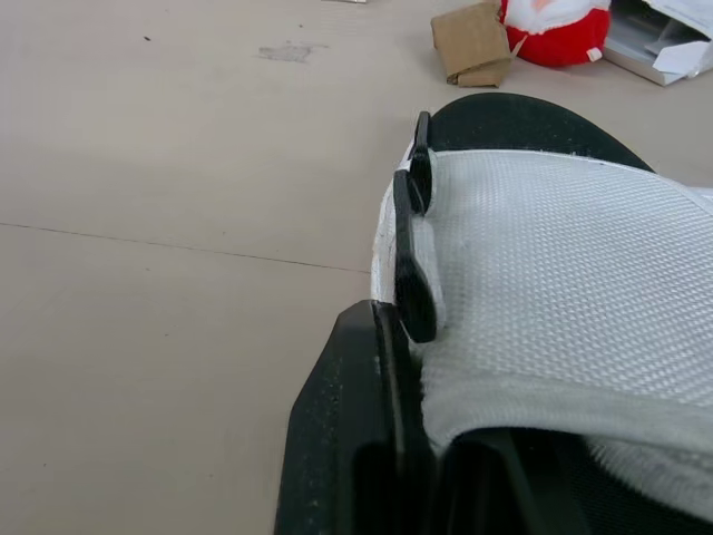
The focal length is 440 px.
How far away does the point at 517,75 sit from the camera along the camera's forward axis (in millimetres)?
223

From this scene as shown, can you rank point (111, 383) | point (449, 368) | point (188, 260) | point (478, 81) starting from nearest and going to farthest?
point (449, 368) → point (111, 383) → point (188, 260) → point (478, 81)

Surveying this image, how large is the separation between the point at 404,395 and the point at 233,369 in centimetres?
5.9

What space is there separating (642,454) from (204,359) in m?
0.092

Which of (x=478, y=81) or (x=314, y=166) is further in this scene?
(x=478, y=81)

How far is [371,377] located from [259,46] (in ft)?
0.697

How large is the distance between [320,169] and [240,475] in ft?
0.339

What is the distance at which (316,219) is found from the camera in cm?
14.1

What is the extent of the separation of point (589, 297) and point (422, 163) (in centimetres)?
4.4

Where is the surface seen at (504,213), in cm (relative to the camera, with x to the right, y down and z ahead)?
(3.3, -1.3, 9.6)

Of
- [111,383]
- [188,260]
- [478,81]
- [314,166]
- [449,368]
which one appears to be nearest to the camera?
[449,368]

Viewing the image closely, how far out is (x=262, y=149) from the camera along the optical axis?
0.163 m

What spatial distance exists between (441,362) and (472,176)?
0.055 m

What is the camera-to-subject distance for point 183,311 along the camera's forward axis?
0.116 m

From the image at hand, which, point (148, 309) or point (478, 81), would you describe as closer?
point (148, 309)

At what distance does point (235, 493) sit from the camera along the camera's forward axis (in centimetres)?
9.0

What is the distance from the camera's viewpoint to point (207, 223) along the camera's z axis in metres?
0.137

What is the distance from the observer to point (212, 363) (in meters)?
0.107

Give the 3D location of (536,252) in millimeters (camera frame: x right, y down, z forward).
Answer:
(37, -4, 88)

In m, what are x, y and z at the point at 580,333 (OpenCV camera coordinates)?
(0.037, 0.010, 0.071)

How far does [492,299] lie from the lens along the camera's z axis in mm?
74

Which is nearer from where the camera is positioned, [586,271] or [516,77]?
[586,271]

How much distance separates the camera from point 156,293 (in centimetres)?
11.9
